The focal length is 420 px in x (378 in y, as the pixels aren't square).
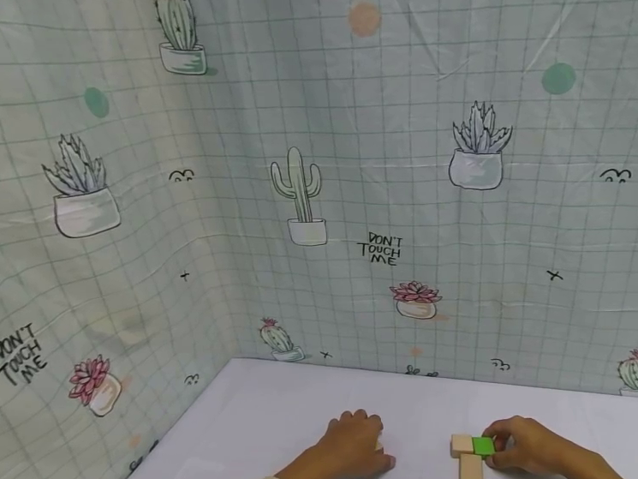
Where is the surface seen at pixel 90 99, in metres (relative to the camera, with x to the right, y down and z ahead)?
(-0.255, -0.175, 0.518)

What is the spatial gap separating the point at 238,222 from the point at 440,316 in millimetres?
365

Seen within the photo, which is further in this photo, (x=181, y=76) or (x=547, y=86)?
(x=181, y=76)

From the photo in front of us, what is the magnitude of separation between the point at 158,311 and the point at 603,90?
2.170 feet

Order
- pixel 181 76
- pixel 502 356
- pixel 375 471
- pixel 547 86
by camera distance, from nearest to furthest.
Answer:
pixel 547 86 < pixel 375 471 < pixel 181 76 < pixel 502 356

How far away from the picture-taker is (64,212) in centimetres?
48.0

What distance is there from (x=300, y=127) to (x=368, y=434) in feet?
1.546

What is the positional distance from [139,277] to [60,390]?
0.164 metres

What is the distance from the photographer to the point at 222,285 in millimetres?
757

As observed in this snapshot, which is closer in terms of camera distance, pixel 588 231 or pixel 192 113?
pixel 588 231

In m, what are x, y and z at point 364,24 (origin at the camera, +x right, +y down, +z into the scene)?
(0.054, -0.278, 0.492)

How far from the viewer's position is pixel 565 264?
558 mm

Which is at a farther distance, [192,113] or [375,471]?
[192,113]

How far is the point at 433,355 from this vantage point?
70.6cm

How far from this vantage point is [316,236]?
65.0 cm

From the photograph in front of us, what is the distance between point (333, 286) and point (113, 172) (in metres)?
0.351

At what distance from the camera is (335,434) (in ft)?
1.791

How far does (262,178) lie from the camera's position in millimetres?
630

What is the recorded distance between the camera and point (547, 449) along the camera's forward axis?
0.463m

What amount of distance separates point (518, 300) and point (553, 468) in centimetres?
25.6

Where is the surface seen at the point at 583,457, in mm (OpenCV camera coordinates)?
(302, 279, 436)

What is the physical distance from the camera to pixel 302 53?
1.713 feet

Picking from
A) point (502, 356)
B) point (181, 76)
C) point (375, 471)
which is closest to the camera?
point (375, 471)
